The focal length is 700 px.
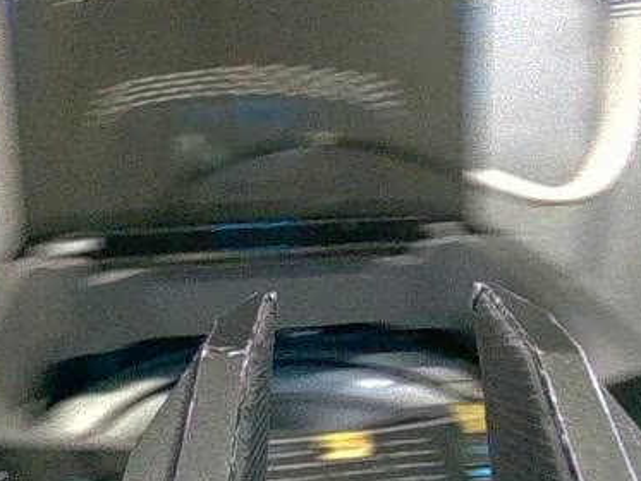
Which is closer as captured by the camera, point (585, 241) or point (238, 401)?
point (238, 401)

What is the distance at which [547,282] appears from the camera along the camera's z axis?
21.48 inches

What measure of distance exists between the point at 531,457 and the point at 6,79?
0.533 metres

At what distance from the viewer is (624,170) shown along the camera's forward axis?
83.1cm

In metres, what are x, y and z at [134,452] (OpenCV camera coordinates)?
(-0.021, 0.023, 0.077)

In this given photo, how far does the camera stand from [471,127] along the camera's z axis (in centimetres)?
63.2

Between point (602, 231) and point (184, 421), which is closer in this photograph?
point (184, 421)

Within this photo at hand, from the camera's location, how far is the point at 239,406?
8.1 centimetres

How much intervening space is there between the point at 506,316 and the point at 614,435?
23 millimetres

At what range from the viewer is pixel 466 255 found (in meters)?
0.603

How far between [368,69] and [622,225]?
433 millimetres

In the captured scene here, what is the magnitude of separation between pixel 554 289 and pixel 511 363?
473 mm

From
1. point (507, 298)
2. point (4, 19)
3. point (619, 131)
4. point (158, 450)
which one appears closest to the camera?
point (158, 450)

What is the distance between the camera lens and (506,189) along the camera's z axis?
33.14 inches

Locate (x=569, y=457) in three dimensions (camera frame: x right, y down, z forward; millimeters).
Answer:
(26, 22, 74)

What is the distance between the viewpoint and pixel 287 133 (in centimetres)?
58.3

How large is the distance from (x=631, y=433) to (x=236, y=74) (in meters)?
0.518

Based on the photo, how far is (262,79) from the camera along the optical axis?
56.6cm

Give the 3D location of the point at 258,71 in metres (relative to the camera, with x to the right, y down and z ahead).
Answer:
(-0.051, -0.138, 0.563)

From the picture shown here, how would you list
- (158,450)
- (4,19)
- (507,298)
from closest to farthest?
(158,450) < (507,298) < (4,19)

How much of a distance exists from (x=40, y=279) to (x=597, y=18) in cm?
68.3

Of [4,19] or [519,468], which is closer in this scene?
[519,468]

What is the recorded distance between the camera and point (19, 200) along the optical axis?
0.543 metres
